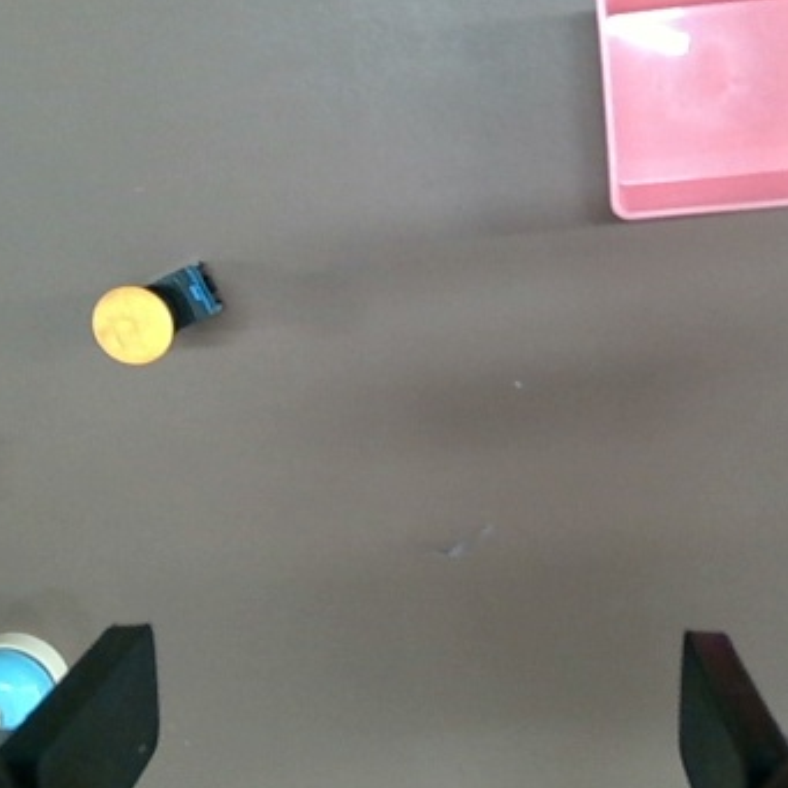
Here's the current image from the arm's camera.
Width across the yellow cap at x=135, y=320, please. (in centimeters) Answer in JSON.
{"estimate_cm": 3.9}
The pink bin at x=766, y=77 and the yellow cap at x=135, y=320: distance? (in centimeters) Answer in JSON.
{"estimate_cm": 34.3}
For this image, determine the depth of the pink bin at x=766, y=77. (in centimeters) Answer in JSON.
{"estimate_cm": 46.9}
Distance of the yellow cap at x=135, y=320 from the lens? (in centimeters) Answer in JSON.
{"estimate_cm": 42.9}
